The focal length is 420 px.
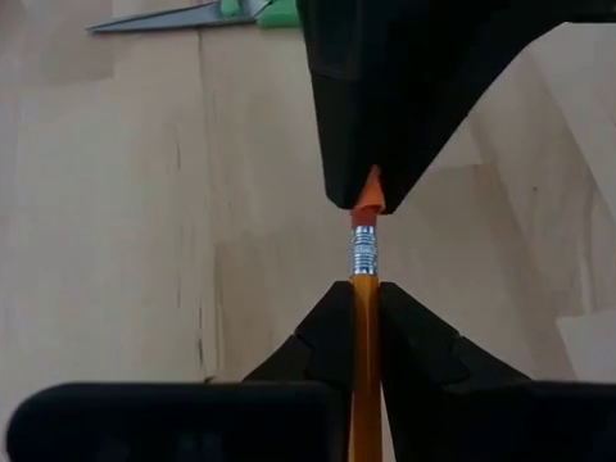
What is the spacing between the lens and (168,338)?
6.80 inches

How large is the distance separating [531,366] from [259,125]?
16.5 centimetres

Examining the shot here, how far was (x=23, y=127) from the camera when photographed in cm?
21.4

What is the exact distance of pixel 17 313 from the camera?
17.8 centimetres

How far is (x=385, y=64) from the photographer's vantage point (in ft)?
0.317

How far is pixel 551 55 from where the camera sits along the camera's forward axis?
22.4cm

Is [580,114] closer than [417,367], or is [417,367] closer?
[417,367]

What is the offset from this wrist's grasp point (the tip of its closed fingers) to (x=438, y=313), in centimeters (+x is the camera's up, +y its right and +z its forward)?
(-1.5, 4.0, 6.5)

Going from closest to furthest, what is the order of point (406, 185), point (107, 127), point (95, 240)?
point (406, 185)
point (95, 240)
point (107, 127)

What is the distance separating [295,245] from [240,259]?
25 millimetres

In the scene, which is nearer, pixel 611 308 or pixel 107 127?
pixel 611 308

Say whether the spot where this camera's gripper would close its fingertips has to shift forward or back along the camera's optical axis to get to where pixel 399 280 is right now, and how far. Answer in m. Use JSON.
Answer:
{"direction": "forward", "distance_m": 0.070}

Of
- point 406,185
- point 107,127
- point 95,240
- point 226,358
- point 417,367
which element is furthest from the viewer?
point 107,127

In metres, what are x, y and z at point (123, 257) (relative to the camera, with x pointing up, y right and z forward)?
(-0.012, -0.081, 0.187)

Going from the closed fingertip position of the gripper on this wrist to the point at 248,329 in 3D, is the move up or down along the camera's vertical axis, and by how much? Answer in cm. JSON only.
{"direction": "down", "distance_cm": 2.0}

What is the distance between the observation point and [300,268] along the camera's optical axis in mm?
182

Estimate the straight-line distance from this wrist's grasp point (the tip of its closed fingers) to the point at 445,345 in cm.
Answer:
4.0

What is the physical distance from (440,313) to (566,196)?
0.087m

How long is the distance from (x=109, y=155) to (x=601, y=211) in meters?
0.237

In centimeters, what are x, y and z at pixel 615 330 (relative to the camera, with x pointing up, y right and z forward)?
(-4.2, 13.1, 16.8)

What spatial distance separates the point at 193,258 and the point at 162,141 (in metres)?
0.064

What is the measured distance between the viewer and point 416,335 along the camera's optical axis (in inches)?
2.92

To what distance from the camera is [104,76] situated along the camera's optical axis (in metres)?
0.226

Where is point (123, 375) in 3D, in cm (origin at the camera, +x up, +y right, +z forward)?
(-5.8, -7.3, 16.8)

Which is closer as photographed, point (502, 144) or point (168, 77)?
point (502, 144)

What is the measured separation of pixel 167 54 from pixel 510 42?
0.188 meters

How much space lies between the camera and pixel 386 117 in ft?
0.347
